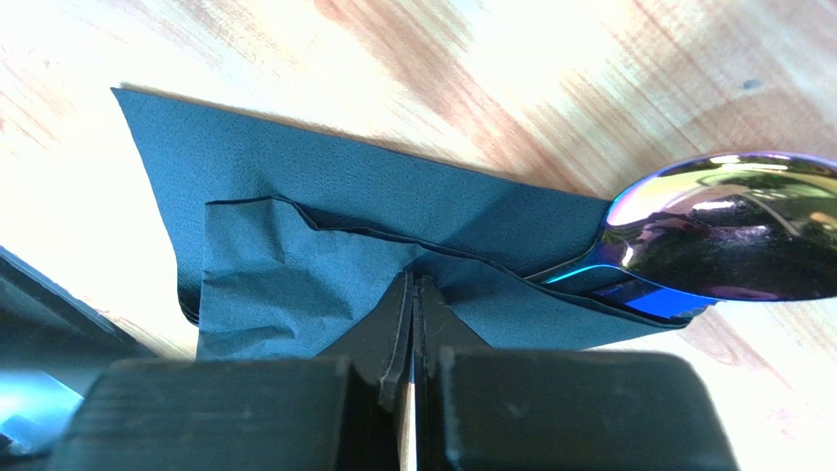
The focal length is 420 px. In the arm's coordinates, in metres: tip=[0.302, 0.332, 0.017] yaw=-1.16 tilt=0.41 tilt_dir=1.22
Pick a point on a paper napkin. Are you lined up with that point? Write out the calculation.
Paper napkin: pixel (325, 226)
Where the gripper would land: (414, 276)
Gap right in the picture ≈ -0.031 m
Gap up in the picture ≈ 0.018 m
Picture right, in the arm's axes = (cos(yaw), sin(yaw)) = (cos(-1.16), sin(-1.16)) = (0.399, -0.917)
Picture up, in the arm's axes = (-sin(yaw), cos(yaw)) = (0.917, 0.399)
Move = gap right × picture right + gap up × picture up = -0.031 × (0.399, -0.917) + 0.018 × (0.917, 0.399) = (0.004, 0.036) m
Goal = tip + move = (0.302, 0.332) + (0.004, 0.036) = (0.306, 0.368) m
Distance to move = √(0.004² + 0.036²) = 0.036 m
Lined up (within 0.02 m)? 0.036 ≥ 0.02, so no
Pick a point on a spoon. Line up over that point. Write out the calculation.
Spoon: pixel (722, 230)
Where the gripper would land: (414, 276)
Gap right in the picture ≈ 0.076 m
Gap up in the picture ≈ 0.047 m
Picture right, in the arm's axes = (cos(yaw), sin(yaw)) = (cos(-1.16), sin(-1.16)) = (0.399, -0.917)
Picture up, in the arm's axes = (-sin(yaw), cos(yaw)) = (0.917, 0.399)
Move = gap right × picture right + gap up × picture up = 0.076 × (0.399, -0.917) + 0.047 × (0.917, 0.399) = (0.073, -0.051) m
Goal = tip + move = (0.302, 0.332) + (0.073, -0.051) = (0.375, 0.281) m
Distance to move = √(0.073² + (-0.051)²) = 0.089 m
Lined up to begin with (within 0.02 m)? 0.089 ≥ 0.02, so no
